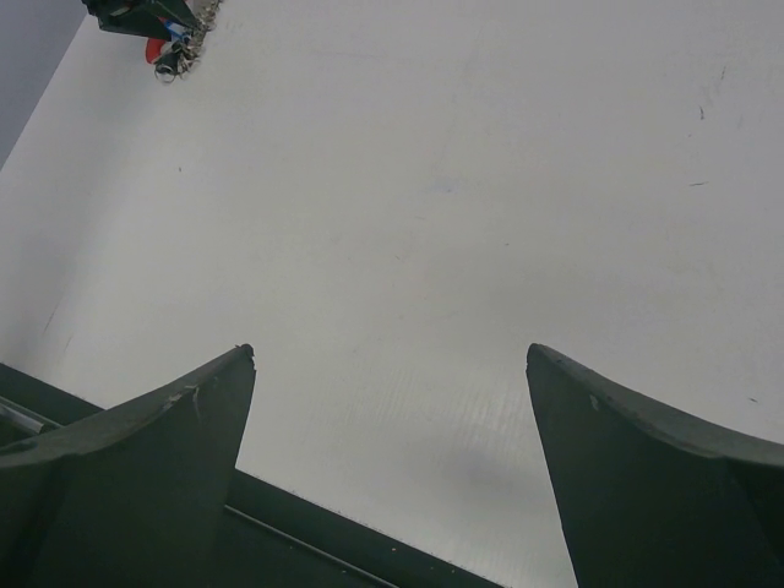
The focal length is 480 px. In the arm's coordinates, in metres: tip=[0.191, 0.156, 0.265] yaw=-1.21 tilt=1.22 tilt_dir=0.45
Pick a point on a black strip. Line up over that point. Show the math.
Black strip: pixel (319, 545)
Where the gripper would land: (474, 420)
Offset right in the image ≈ -0.131 m
Offset up in the image ≈ -0.096 m
Image right, in the arm's axes = (cos(yaw), sin(yaw)) = (cos(-1.21), sin(-1.21)) = (0.353, -0.936)
Image up, in the arm's axes = (-sin(yaw), cos(yaw)) = (0.936, 0.353)
Move = offset right × image right + offset up × image up = -0.131 × (0.353, -0.936) + (-0.096) × (0.936, 0.353) = (-0.136, 0.089) m
Target = tip + move = (0.191, 0.156) + (-0.136, 0.089) = (0.055, 0.245) m
Length of the move = √((-0.136)² + 0.089²) = 0.163 m
Already lined up (within 0.02 m)? 0.163 ≥ 0.02, so no
